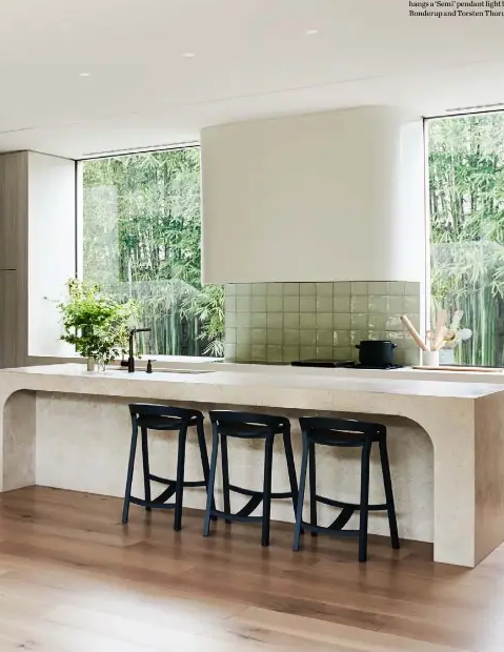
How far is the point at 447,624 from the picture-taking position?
10.5 ft

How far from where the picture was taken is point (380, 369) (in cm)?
608

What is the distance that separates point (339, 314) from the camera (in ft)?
22.4

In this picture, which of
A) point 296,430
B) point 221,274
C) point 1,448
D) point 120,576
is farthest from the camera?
point 221,274

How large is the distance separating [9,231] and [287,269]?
3.12 metres

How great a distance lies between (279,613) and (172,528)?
1.42 m

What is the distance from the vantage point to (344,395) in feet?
13.8

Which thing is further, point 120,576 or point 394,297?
point 394,297

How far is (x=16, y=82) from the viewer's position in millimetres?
5473

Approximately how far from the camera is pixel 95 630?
3169 millimetres

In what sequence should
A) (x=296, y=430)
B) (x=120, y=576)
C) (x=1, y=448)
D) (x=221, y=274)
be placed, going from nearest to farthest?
(x=120, y=576) → (x=296, y=430) → (x=1, y=448) → (x=221, y=274)

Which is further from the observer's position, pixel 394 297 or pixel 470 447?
pixel 394 297

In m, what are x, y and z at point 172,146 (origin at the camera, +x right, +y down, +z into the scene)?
(-0.74, -1.65, 7.74)

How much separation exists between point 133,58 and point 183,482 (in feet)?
8.02

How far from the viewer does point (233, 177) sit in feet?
21.9

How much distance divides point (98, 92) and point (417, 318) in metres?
2.88

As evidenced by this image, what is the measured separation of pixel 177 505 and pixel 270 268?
238 centimetres

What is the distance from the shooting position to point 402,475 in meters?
4.46

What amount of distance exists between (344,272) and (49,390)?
7.38 ft

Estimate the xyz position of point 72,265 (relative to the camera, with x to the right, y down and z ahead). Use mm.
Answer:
(-1795, -606, 8459)

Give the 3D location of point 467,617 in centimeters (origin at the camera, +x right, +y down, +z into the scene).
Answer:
(83, 112, 327)

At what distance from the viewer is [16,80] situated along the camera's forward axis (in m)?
5.42
